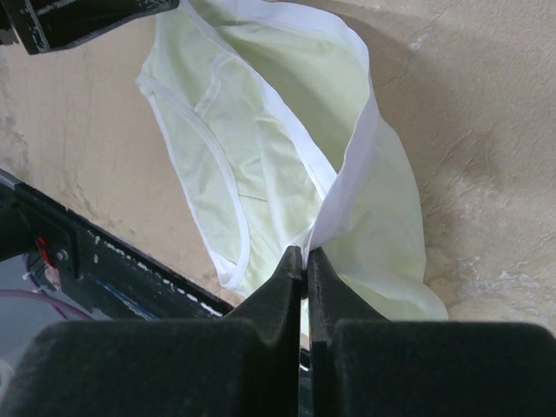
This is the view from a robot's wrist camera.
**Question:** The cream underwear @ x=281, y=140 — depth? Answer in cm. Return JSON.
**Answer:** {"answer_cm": 24}

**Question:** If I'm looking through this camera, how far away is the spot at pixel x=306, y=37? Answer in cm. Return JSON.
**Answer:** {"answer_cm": 22}

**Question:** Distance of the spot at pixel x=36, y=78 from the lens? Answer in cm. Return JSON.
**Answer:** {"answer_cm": 40}

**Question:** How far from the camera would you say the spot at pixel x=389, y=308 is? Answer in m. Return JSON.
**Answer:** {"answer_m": 0.18}

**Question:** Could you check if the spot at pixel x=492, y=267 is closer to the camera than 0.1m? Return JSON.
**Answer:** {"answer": false}

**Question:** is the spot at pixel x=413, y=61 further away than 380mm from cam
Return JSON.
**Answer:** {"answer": false}

